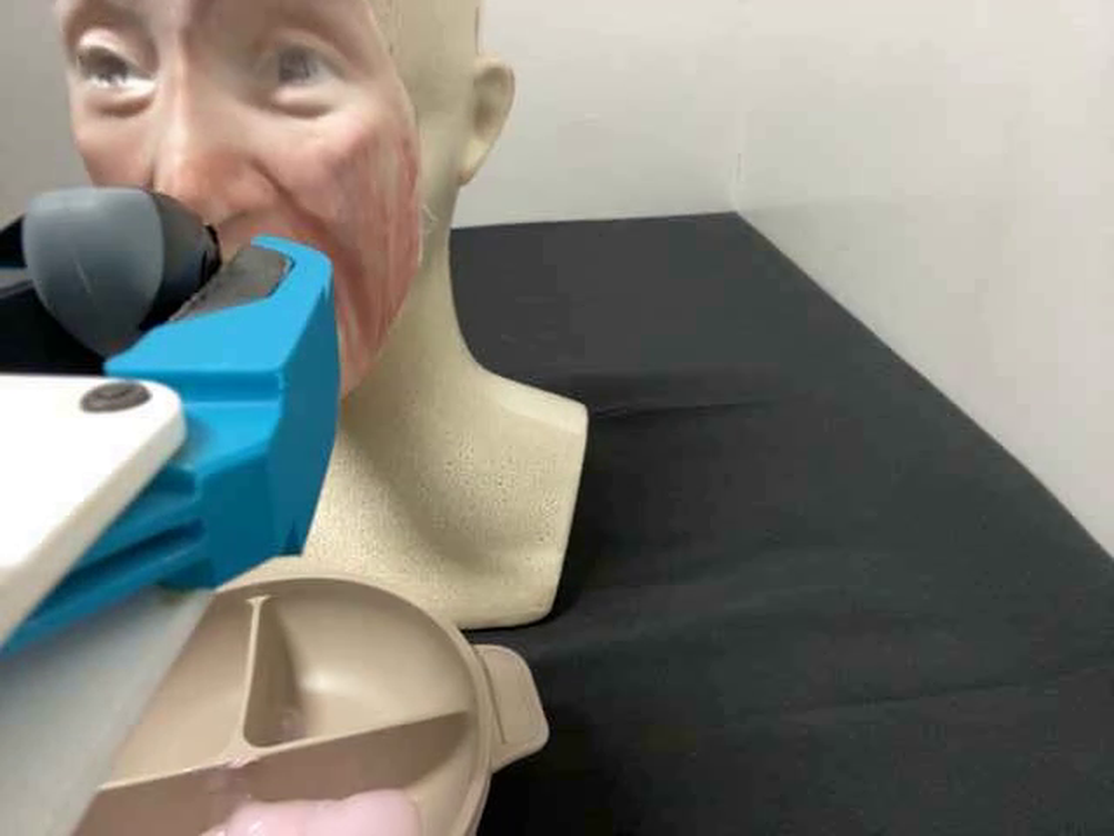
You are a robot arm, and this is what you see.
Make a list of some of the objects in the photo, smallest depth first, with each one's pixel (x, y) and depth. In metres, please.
1. mannequin head: [293, 119]; 0.230 m
2. mannequin head: [462, 96]; 0.301 m
3. beige divided plate: [321, 687]; 0.316 m

